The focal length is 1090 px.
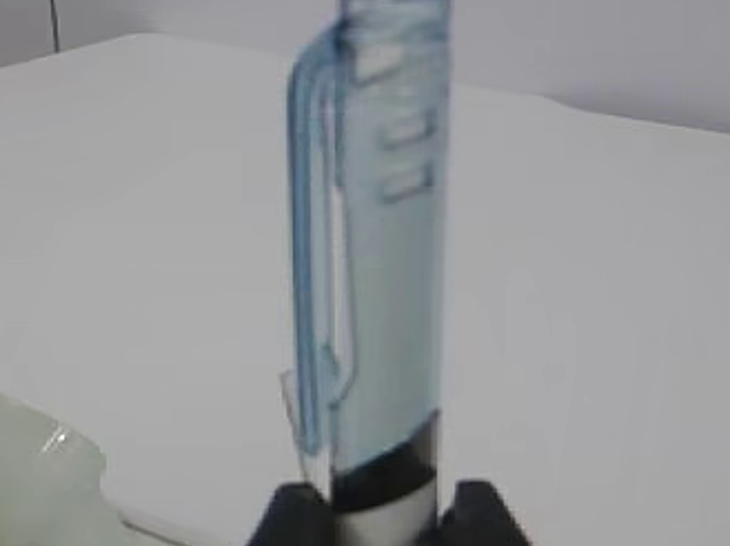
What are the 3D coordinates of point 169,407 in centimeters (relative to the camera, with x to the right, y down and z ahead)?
(-7.8, 5.4, 43.8)

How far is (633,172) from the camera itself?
71.9 cm

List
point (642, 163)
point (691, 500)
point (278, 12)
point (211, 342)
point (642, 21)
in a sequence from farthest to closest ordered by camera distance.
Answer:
point (278, 12)
point (642, 21)
point (642, 163)
point (211, 342)
point (691, 500)

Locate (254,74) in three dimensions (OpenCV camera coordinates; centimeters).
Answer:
(-9.3, -16.6, 91.6)

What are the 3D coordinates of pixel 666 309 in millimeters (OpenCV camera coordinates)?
(148, 18, 531)

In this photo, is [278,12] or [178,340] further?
[278,12]

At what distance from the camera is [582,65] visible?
0.86m

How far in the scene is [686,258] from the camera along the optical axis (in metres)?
0.59

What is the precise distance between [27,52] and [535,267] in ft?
2.44

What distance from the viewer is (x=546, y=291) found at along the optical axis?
54.6cm

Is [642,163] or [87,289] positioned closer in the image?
[87,289]

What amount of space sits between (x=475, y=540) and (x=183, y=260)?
0.48 m

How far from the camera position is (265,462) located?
405mm

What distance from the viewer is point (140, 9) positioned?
1.04m

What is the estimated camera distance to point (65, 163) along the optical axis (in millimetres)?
702

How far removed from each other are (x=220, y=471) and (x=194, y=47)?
67.2cm

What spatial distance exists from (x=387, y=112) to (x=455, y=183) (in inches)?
23.26

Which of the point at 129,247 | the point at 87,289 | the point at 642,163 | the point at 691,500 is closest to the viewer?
the point at 691,500

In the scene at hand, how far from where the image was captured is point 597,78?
2.809 feet

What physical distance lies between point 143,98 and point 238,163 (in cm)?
16.7

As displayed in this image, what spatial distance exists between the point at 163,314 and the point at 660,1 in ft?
1.59

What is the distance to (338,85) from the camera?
10.1 centimetres

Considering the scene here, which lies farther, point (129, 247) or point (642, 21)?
point (642, 21)
